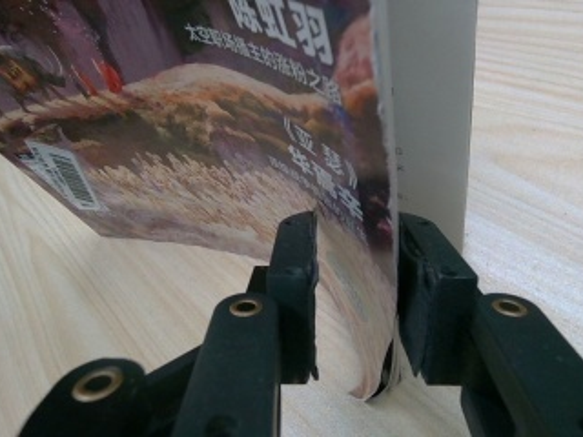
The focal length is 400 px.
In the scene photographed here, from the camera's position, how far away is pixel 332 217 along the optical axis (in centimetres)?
9.3

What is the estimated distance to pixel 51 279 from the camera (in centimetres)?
21.2

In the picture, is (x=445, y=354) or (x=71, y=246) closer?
(x=445, y=354)

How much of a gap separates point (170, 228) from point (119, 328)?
49 mm

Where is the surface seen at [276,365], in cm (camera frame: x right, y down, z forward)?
(-0.2, 2.1, 5.8)

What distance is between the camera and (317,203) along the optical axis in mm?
96

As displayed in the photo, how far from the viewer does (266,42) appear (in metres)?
0.071

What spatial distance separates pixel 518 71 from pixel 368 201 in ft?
0.587

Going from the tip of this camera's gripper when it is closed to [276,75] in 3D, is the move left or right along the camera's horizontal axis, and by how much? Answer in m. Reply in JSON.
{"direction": "left", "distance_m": 0.019}

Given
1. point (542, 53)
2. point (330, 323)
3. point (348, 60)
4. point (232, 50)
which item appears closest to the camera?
point (348, 60)

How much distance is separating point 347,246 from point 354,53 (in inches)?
1.87

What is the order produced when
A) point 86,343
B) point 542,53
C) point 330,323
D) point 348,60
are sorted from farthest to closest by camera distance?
1. point 542,53
2. point 86,343
3. point 330,323
4. point 348,60

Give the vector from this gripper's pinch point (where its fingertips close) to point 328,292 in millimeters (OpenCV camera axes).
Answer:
(-2, 22, 40)

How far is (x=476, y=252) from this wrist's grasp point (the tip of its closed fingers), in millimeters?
67

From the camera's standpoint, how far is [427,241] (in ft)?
0.266

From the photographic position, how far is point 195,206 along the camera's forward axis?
0.556 ft

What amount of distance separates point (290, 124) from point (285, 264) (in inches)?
1.15

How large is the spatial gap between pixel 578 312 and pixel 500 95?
117mm

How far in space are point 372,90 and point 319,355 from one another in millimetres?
110

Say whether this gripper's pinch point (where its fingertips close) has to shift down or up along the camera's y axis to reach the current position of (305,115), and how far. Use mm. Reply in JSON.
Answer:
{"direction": "up", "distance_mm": 26}

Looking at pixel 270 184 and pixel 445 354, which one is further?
pixel 270 184

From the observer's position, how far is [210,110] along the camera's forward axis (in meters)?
0.100

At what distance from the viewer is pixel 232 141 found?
0.355 ft

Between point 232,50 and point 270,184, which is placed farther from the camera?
point 270,184

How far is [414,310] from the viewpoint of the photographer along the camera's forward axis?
0.078 metres

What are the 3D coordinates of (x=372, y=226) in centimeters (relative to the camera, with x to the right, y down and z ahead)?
(1.6, 0.2, 7.8)

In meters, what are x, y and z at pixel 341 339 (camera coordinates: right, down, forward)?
(0.019, 0.045, 0.145)
